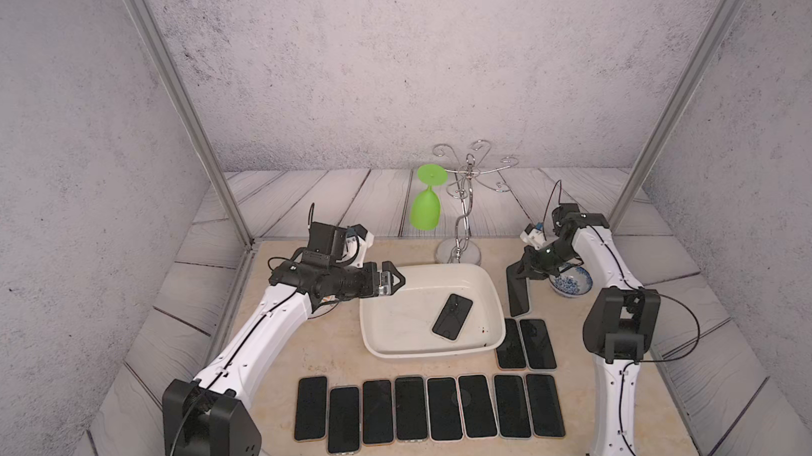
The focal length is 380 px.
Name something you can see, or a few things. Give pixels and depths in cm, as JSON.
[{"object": "black phone", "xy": [344, 408], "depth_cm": 87.8}, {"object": "pink case phone under stack", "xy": [456, 306], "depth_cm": 105.6}, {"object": "phone with purple clear case", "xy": [311, 392], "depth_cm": 90.1}, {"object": "silver wire glass rack", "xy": [474, 166], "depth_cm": 94.1}]
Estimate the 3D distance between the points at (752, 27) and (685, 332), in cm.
66.0
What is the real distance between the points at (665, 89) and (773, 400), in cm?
71.1
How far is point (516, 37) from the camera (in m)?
0.827
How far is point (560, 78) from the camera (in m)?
0.894
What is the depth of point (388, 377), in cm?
93.6
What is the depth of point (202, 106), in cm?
93.7
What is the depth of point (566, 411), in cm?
87.9
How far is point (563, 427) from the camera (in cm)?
84.4
